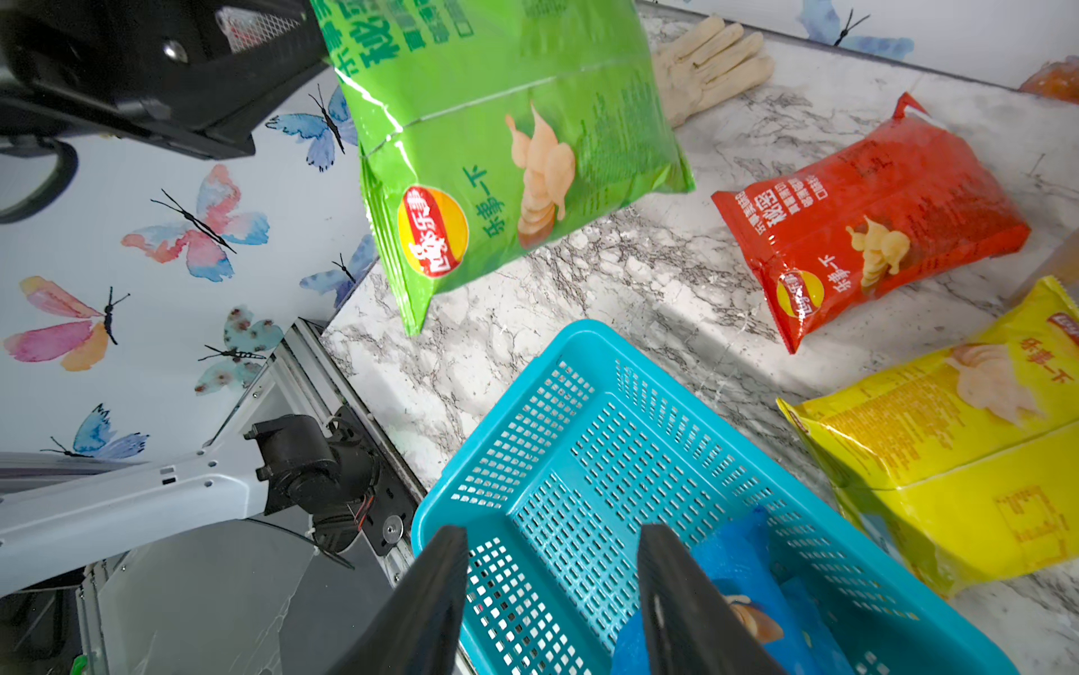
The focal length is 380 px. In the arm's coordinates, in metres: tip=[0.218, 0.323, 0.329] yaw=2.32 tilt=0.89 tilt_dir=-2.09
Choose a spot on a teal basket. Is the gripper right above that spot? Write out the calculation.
Teal basket: at (597, 453)
Going straight down, the gripper lands at: (656, 508)
Gap right in the image ~ -0.057 m
Gap up in the image ~ 0.050 m
Image right, in the arm's axes = (cos(yaw), sin(yaw)) = (cos(2.32), sin(2.32)) = (-0.681, 0.732)
Image up, in the arm's axes = (-sin(yaw), cos(yaw)) = (-0.732, -0.681)
Move = gap right * image right + gap up * image up = -0.057 * (-0.681, 0.732) + 0.050 * (-0.732, -0.681) = (0.002, -0.076) m
Goal = tip + move = (0.218, 0.323) + (0.002, -0.076) = (0.220, 0.247) m
Length of the move = sqrt(0.002**2 + (-0.076)**2) = 0.076 m
Lined up (within 0.02 m)? 0.076 >= 0.02, so no
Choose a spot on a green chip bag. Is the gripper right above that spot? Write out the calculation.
Green chip bag: at (515, 134)
Going straight down, the gripper lands at: (656, 508)
Gap right in the image ~ -0.020 m
Gap up in the image ~ 0.151 m
Image right, in the arm's axes = (cos(yaw), sin(yaw)) = (cos(2.32), sin(2.32)) = (-0.681, 0.732)
Image up, in the arm's axes = (-sin(yaw), cos(yaw)) = (-0.732, -0.681)
Move = gap right * image right + gap up * image up = -0.020 * (-0.681, 0.732) + 0.151 * (-0.732, -0.681) = (-0.097, -0.117) m
Goal = tip + move = (0.218, 0.323) + (-0.097, -0.117) = (0.121, 0.206) m
Length of the move = sqrt((-0.097)**2 + (-0.117)**2) = 0.152 m
Lined up (within 0.02 m)? 0.152 >= 0.02, so no
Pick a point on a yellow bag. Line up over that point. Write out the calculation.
Yellow bag: at (946, 446)
Going straight down, the gripper lands at: (656, 508)
Gap right in the image ~ 0.206 m
Gap up in the image ~ 0.042 m
Image right, in the arm's axes = (cos(yaw), sin(yaw)) = (cos(2.32), sin(2.32)) = (-0.681, 0.732)
Image up, in the arm's axes = (-sin(yaw), cos(yaw)) = (-0.732, -0.681)
Move = gap right * image right + gap up * image up = 0.206 * (-0.681, 0.732) + 0.042 * (-0.732, -0.681) = (-0.171, 0.122) m
Goal = tip + move = (0.218, 0.323) + (-0.171, 0.122) = (0.047, 0.445) m
Length of the move = sqrt((-0.171)**2 + 0.122**2) = 0.210 m
Already lined up (within 0.02 m)? 0.210 >= 0.02, so no
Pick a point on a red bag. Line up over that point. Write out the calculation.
Red bag: at (897, 209)
Going straight down, the gripper lands at: (656, 508)
Gap right in the image ~ 0.223 m
Gap up in the image ~ 0.221 m
Image right, in the arm's axes = (cos(yaw), sin(yaw)) = (cos(2.32), sin(2.32)) = (-0.681, 0.732)
Image up, in the arm's axes = (-sin(yaw), cos(yaw)) = (-0.732, -0.681)
Move = gap right * image right + gap up * image up = 0.223 * (-0.681, 0.732) + 0.221 * (-0.732, -0.681) = (-0.314, 0.013) m
Goal = tip + move = (0.218, 0.323) + (-0.314, 0.013) = (-0.096, 0.336) m
Length of the move = sqrt((-0.314)**2 + 0.013**2) = 0.314 m
Already lined up (within 0.02 m)? 0.314 >= 0.02, so no
